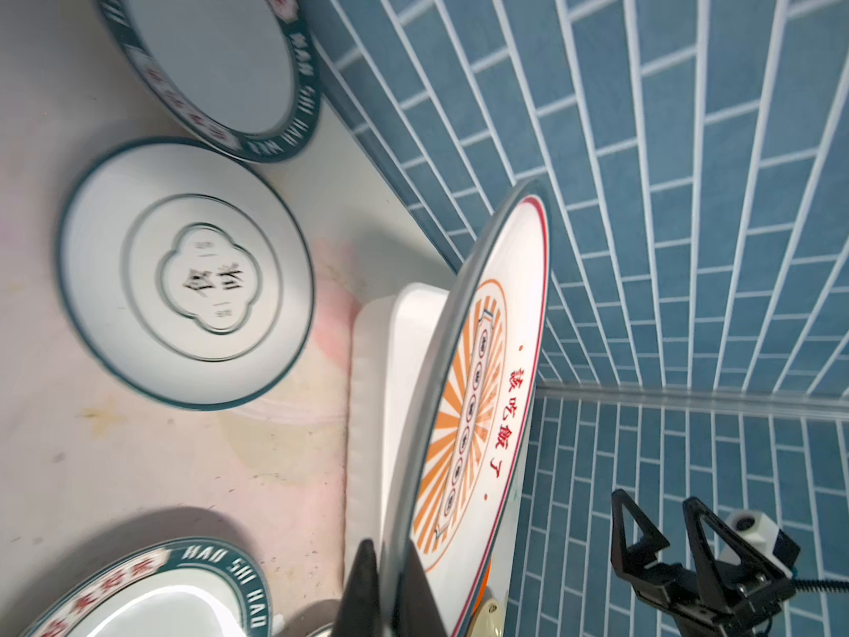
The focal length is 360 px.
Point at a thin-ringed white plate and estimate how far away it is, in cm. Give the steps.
Position in the image: (187, 266)
Edge pixels: (130, 385), (240, 164)
Size in the image = √((240 − 130)² + (385 − 164)²) = 247 px
Physical size ≈ 17.5 cm
Distance from the camera = focal length × physical size ÷ size in the image = 360 × 17.5 ÷ 247 = 25.5 cm
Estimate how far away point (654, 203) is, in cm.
39.2
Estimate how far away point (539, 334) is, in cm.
20.2
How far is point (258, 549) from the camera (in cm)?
31.2
